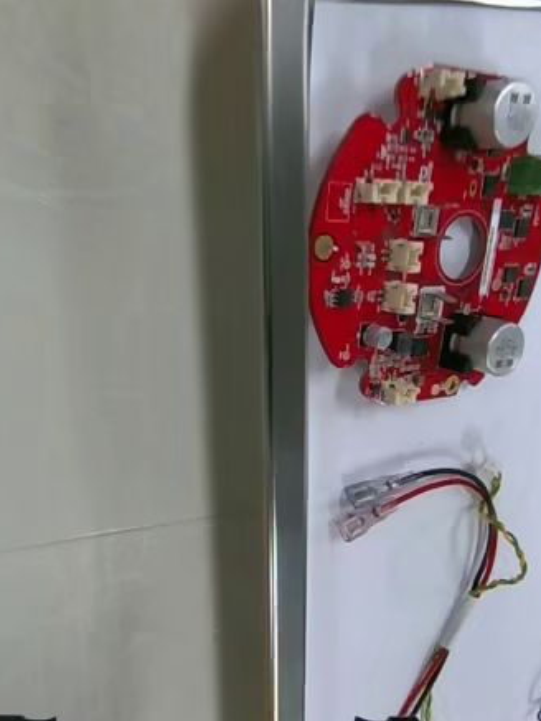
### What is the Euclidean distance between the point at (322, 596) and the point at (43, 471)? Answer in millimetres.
roughly 105 mm

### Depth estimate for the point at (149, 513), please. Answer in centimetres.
roughly 18 cm

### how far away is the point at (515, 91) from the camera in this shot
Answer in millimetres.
roughly 167 mm

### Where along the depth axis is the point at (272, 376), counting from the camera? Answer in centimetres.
roughly 16 cm

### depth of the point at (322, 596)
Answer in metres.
roughly 0.22 m

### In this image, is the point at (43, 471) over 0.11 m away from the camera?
yes

